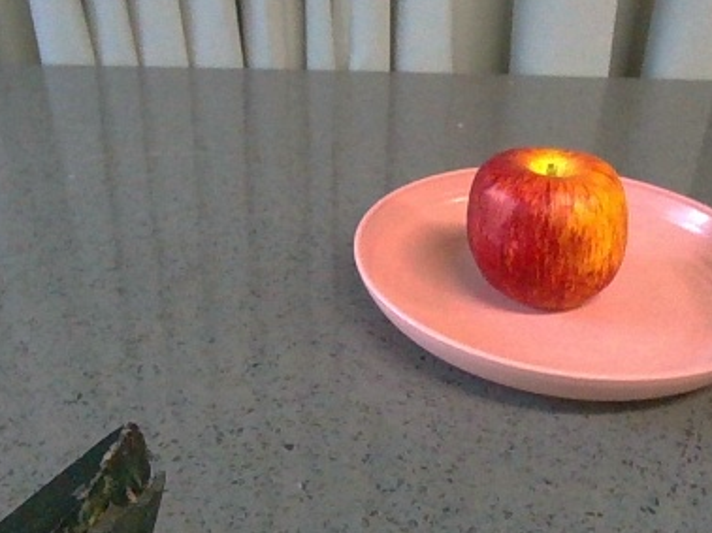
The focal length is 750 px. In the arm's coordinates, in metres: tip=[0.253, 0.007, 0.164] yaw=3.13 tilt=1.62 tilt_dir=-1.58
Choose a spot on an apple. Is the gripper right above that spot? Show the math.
Apple: at (549, 230)
Going straight down, the gripper lands: below the image
Gap right in the image ≈ 0.062 m
Gap up in the image ≈ 0.203 m
Image right, in the arm's axes = (cos(yaw), sin(yaw)) = (cos(3.13), sin(3.13)) = (-1.000, 0.012)
Image up, in the arm's axes = (-sin(yaw), cos(yaw)) = (-0.012, -1.000)
Move = gap right · image right + gap up · image up = 0.062 · (-1.000, 0.012) + 0.203 · (-0.012, -1.000) = (-0.064, -0.202) m
New position = tip + move = (0.253, 0.007) + (-0.064, -0.202) = (0.189, -0.195) m
Distance to move = √((-0.064)² + (-0.202)²) = 0.212 m
Lined up (within 0.02 m)? 0.212 ≥ 0.02, so no
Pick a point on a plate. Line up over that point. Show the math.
Plate: at (686, 324)
Going straight down, the gripper lands: below the image
Gap right in the image ≈ 0.129 m
Gap up in the image ≈ 0.205 m
Image right, in the arm's axes = (cos(yaw), sin(yaw)) = (cos(3.13), sin(3.13)) = (-1.000, 0.012)
Image up, in the arm's axes = (-sin(yaw), cos(yaw)) = (-0.012, -1.000)
Move = gap right · image right + gap up · image up = 0.129 · (-1.000, 0.012) + 0.205 · (-0.012, -1.000) = (-0.131, -0.203) m
New position = tip + move = (0.253, 0.007) + (-0.131, -0.203) = (0.122, -0.196) m
Distance to move = √((-0.131)² + (-0.203)²) = 0.242 m
Lined up already (within 0.02 m)? 0.242 ≥ 0.02, so no
